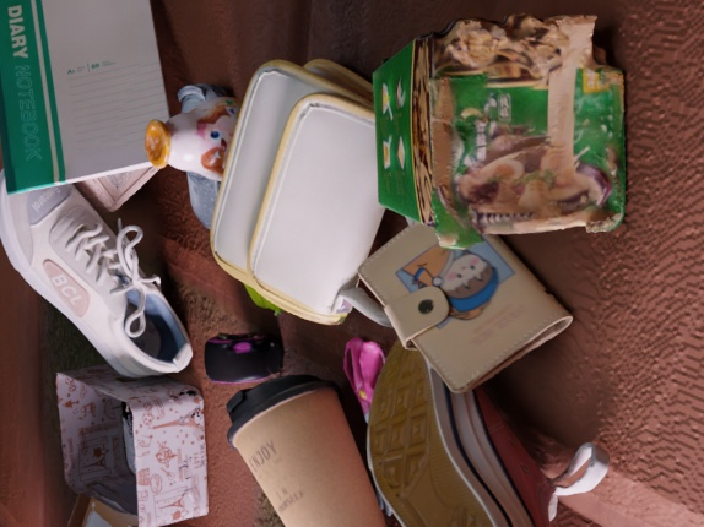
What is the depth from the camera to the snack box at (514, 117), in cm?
62.6
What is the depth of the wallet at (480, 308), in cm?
67.9
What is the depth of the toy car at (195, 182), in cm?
94.1
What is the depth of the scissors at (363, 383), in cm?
81.9
